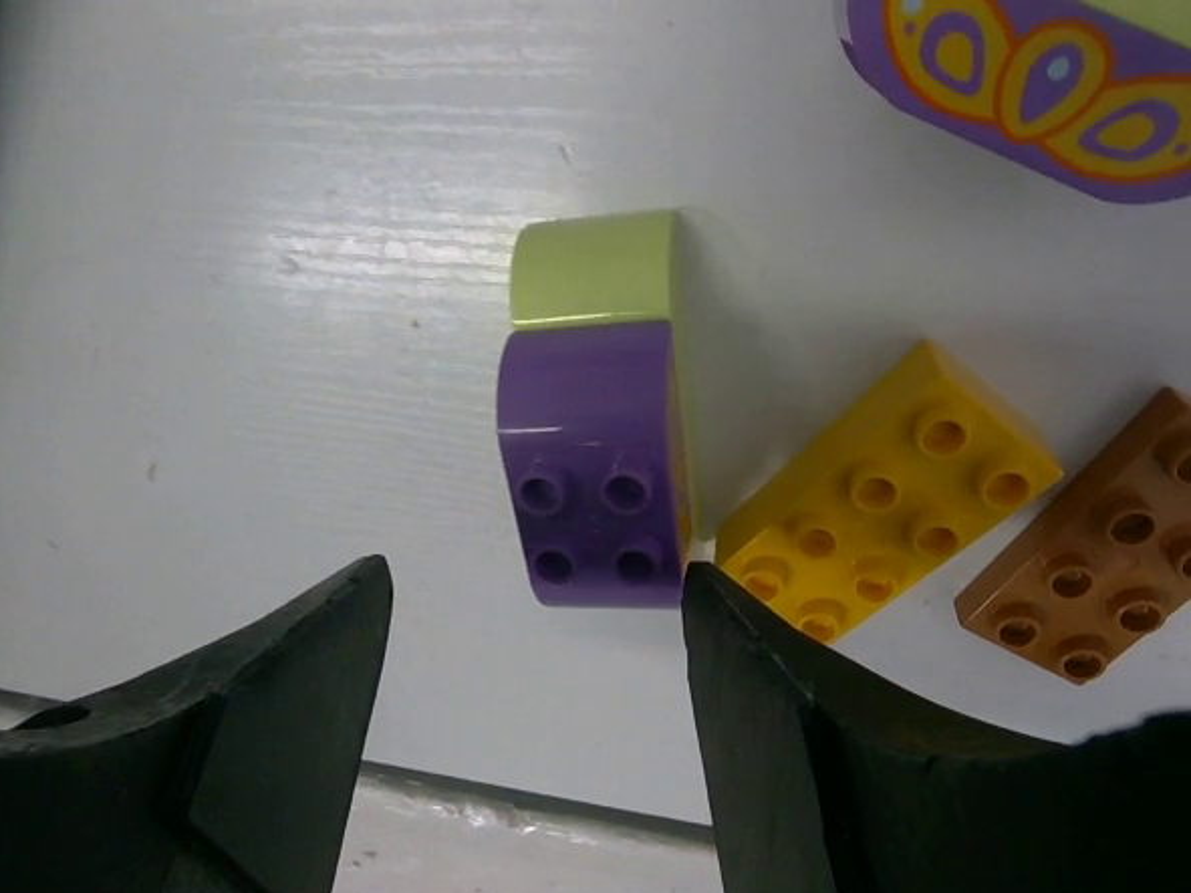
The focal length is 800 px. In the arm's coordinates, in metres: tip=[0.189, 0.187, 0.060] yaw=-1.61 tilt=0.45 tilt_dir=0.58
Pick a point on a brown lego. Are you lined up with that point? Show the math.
Brown lego: pixel (1095, 575)
Going straight down, the gripper lands at: (535, 574)
Error right in the picture ≈ 0.106 m
Error up in the picture ≈ -0.007 m
Picture right, in the arm's axes = (cos(yaw), sin(yaw)) = (cos(-1.61), sin(-1.61)) = (-0.039, -0.999)
Picture up, in the arm's axes = (-sin(yaw), cos(yaw)) = (0.999, -0.039)
Move = error right × picture right + error up × picture up = 0.106 × (-0.039, -0.999) + (-0.007) × (0.999, -0.039) = (-0.011, -0.106) m
Target = tip + move = (0.189, 0.187) + (-0.011, -0.106) = (0.178, 0.081) m
Distance to move = √((-0.011)² + (-0.106)²) = 0.107 m
Lined up (within 0.02 m)? 0.107 ≥ 0.02, so no
